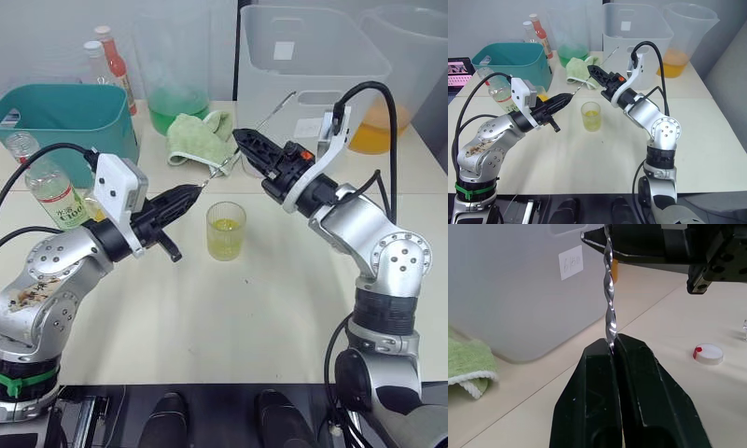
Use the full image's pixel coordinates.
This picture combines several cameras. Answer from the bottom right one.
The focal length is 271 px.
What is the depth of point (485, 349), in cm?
37.8
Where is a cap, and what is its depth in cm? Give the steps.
Pixel: (708, 353)
Endpoints: (693, 351), (722, 357)
Size in the image = √((722 - 693)² + (357 - 351)²) = 30 px
True size ≈ 3.9 cm
Depth = focal length · true size / size in the image = 271 · 3.9 / 30 = 35.2 cm
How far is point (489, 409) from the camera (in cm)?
33.2
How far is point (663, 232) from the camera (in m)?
0.18
